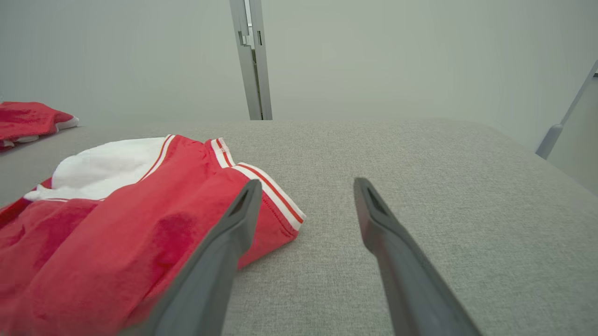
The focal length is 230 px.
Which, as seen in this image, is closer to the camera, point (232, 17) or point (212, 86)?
point (232, 17)

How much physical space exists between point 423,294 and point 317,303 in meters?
0.133

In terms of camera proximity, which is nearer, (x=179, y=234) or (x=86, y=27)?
(x=179, y=234)

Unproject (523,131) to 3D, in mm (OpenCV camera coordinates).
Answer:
(758, -122, 754)

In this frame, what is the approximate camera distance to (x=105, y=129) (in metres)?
0.442

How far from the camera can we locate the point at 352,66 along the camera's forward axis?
0.668 meters

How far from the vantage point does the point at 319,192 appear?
0.263 m

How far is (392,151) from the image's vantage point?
335mm

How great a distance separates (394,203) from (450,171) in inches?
4.44

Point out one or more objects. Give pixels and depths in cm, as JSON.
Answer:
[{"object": "table", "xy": [420, 154], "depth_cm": 33.1}]

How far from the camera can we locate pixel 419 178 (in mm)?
285

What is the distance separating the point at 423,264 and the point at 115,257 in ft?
0.555

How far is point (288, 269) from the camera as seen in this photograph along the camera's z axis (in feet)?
0.628

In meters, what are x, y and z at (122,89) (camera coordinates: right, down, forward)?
(-0.574, -0.253, 0.735)

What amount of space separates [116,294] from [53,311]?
3.7 cm

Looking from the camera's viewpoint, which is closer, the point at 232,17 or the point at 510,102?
the point at 232,17

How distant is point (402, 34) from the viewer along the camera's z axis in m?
0.615

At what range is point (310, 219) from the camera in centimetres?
23.1
